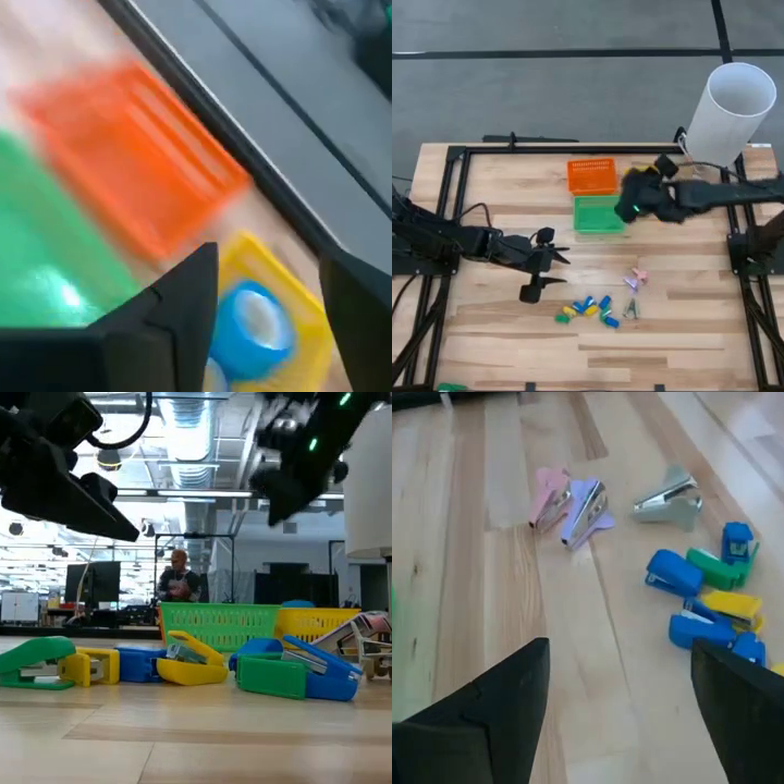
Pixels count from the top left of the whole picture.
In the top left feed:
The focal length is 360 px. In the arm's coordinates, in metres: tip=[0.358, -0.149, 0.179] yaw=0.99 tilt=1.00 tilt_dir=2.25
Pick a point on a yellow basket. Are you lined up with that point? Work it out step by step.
Yellow basket: at (296, 316)
Going straight down, the gripper lands at: (134, 353)
Offset right in the image ≈ 0.121 m
Offset up in the image ≈ 0.033 m
Image right, in the arm's axes = (cos(yaw), sin(yaw)) = (cos(0.99), sin(0.99)) = (0.549, 0.836)
Image up, in the arm's axes = (-sin(yaw), cos(yaw)) = (-0.836, 0.549)
Move = offset right · image right + offset up · image up = 0.121 · (0.549, 0.836) + 0.033 · (-0.836, 0.549) = (0.039, 0.119) m
Target = tip + move = (0.358, -0.149) + (0.039, 0.119) = (0.397, -0.030) m
Length of the move = √(0.039² + 0.119²) = 0.125 m
Lined up (within 0.02 m)? 0.125 ≥ 0.02, so no
